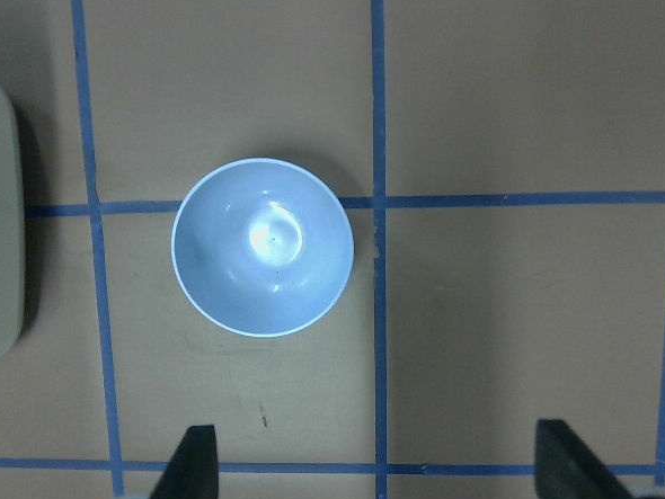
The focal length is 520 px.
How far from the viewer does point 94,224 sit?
448 mm

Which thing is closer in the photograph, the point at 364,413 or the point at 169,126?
the point at 169,126

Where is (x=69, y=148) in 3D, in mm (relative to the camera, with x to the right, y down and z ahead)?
(-221, -85, 438)

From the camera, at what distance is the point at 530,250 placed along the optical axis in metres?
0.430

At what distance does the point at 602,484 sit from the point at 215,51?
40.2cm

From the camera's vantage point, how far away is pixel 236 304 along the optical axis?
422mm

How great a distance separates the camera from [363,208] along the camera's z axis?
0.436 m

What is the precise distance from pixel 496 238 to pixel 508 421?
6.38 inches

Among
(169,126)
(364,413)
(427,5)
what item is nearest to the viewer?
(427,5)

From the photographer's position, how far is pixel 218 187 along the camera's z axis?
402 mm

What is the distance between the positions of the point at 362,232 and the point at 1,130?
29.5 centimetres

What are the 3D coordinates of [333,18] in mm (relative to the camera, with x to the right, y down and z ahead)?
(0, -182, 411)

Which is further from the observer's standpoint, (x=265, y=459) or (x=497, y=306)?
(x=265, y=459)

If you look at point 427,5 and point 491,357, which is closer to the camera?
point 427,5

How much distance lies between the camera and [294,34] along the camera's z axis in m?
0.414

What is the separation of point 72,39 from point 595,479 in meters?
0.466

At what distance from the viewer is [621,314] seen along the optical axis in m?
0.434

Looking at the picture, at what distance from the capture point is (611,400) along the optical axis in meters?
0.447

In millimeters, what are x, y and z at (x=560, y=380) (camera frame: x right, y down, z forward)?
(195, 112, 446)

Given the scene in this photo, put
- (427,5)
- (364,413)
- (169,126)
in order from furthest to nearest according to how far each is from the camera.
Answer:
(364,413), (169,126), (427,5)

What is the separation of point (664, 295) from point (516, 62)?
8.90 inches

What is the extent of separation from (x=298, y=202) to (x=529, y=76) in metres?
0.207

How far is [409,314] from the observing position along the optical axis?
17.55 inches
